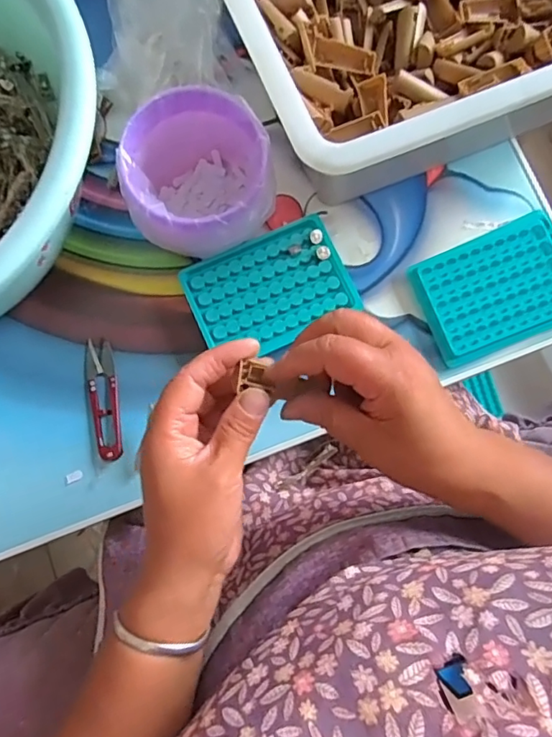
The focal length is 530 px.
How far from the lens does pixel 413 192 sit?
48.6 cm

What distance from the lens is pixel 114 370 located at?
0.455 meters

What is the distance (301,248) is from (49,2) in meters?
0.243

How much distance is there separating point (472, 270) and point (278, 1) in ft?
0.888

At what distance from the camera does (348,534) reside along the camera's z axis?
1.108 feet

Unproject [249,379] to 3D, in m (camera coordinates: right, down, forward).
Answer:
(-0.016, 0.006, 0.317)

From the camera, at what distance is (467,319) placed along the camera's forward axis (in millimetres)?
449

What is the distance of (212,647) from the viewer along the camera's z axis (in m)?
0.343

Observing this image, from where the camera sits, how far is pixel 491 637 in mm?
212

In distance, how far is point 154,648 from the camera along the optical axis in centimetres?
29.3

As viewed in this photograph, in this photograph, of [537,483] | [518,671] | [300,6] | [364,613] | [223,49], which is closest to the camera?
[518,671]

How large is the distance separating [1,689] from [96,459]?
244mm

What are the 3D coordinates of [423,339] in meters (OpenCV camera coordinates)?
(0.129, -0.025, 0.462)

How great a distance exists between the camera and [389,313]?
1.522 ft

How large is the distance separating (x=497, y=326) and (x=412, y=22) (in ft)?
0.821

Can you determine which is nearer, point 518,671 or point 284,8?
point 518,671

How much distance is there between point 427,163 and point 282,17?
0.171 m

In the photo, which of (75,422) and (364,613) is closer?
(364,613)

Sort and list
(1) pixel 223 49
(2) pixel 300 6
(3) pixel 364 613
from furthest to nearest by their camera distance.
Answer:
(1) pixel 223 49, (2) pixel 300 6, (3) pixel 364 613

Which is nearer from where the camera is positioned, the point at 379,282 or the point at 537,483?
the point at 537,483

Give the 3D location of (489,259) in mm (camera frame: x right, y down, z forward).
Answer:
(184, -93, 457)

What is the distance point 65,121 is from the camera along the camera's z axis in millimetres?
359

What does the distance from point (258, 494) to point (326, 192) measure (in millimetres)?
271
